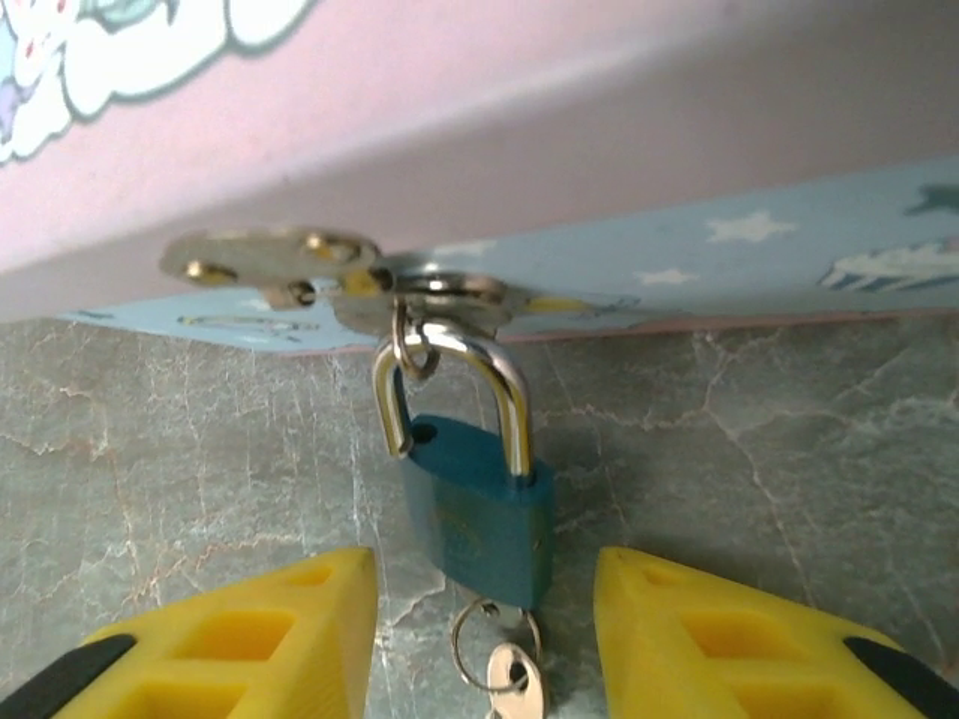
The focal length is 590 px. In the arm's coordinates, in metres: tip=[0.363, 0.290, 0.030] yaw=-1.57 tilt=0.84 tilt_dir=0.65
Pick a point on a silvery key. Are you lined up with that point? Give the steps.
Silvery key: at (516, 676)
Going straight down, the gripper lands at: (487, 574)
Error right in the picture ≈ -0.001 m
Error up in the picture ≈ -0.019 m
Picture right, in the arm's axes = (cos(yaw), sin(yaw)) = (cos(-1.57), sin(-1.57)) = (0.001, -1.000)
Picture up, in the arm's axes = (-sin(yaw), cos(yaw)) = (1.000, 0.001)
Move = error right × picture right + error up × picture up = -0.001 × (0.001, -1.000) + (-0.019) × (1.000, 0.001) = (-0.019, 0.001) m
New position = tip + move = (0.363, 0.290) + (-0.019, 0.001) = (0.344, 0.291) m
Distance to move = √((-0.019)² + 0.001²) = 0.019 m
Lined up (within 0.02 m)? 0.019 < 0.02, so yes
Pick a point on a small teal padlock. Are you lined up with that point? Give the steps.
Small teal padlock: at (478, 522)
Going straight down, the gripper lands at: (487, 574)
Error right in the picture ≈ 0.005 m
Error up in the picture ≈ 0.009 m
Picture right, in the arm's axes = (cos(yaw), sin(yaw)) = (cos(-1.57), sin(-1.57)) = (0.001, -1.000)
Picture up, in the arm's axes = (-sin(yaw), cos(yaw)) = (1.000, 0.001)
Move = error right × picture right + error up × picture up = 0.005 × (0.001, -1.000) + 0.009 × (1.000, 0.001) = (0.009, -0.005) m
New position = tip + move = (0.363, 0.290) + (0.009, -0.005) = (0.372, 0.285) m
Distance to move = √(0.009² + (-0.005)²) = 0.010 m
Lined up (within 0.02 m)? 0.010 < 0.02, so yes
